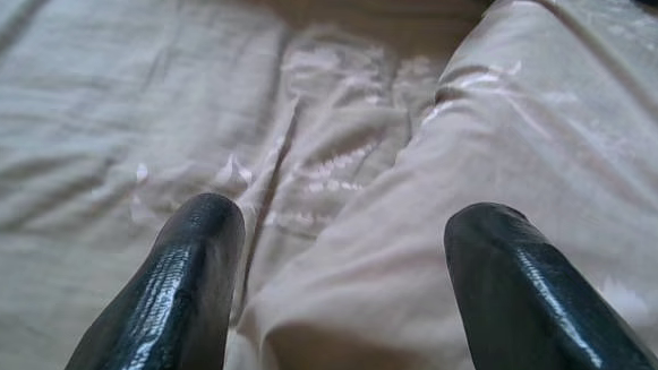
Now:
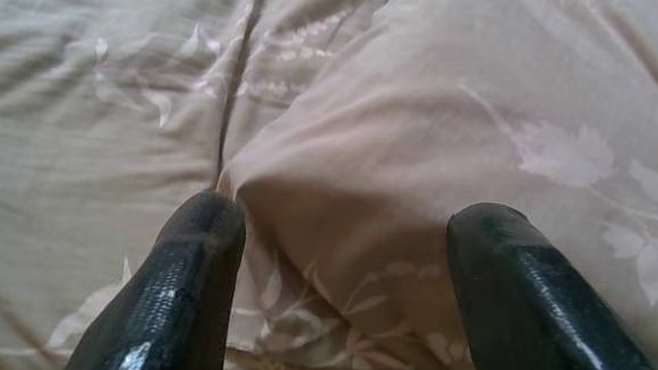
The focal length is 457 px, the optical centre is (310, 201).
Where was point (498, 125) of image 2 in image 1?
hidden
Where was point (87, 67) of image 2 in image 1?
[126, 190]
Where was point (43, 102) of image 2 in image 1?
[80, 223]
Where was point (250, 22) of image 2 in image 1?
[282, 152]
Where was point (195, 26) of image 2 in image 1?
[230, 155]
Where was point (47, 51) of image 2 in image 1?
[90, 173]
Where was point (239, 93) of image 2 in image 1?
[267, 222]
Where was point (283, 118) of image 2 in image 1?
[310, 253]
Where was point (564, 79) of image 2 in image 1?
[586, 234]
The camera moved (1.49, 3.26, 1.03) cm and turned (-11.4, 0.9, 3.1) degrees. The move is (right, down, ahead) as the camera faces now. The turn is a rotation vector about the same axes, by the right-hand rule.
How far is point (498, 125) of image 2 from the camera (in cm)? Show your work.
Match in image 1: hidden, so can't triangulate
Depth by eye ≈ 28.1 cm
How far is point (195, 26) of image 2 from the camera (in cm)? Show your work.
Match in image 1: (230, 155)
Lens distortion: small
Without the rotation = (230, 155) rotated by (11.4, -0.9, -3.1) degrees = (214, 65)
Parallax in y = 65 - 26 = 39 px
Pixels from centre = 65 - 201 = -136 px
Depth = (focal length * move down - pixels from centre * move ahead) / parallax = (457 * 3.26 - (-136) * 1.03) / 39 = (1489.82 - (-140.08)) / 39 = 1629.9 / 39 = 41.8 cm
